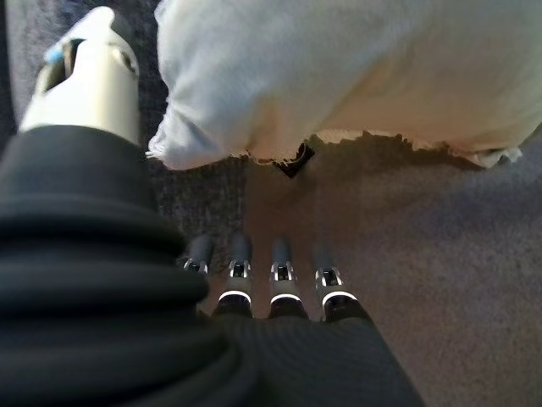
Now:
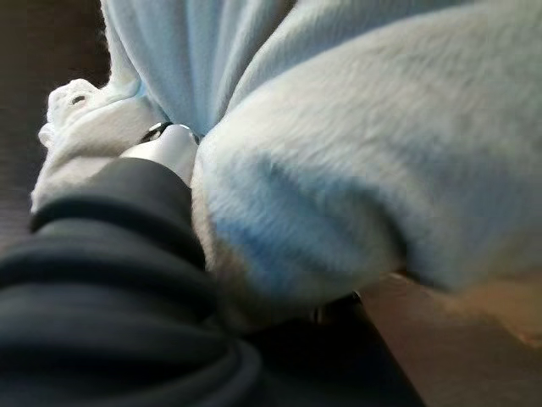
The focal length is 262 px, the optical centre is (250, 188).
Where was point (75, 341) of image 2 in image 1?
on the gripper
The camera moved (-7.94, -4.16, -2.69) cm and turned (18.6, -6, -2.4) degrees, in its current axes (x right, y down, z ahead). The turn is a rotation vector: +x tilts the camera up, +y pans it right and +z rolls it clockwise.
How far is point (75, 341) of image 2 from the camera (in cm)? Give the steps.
Match in image 1: it moves with the camera, so can't triangulate
Depth by eye ~ 4.0 cm
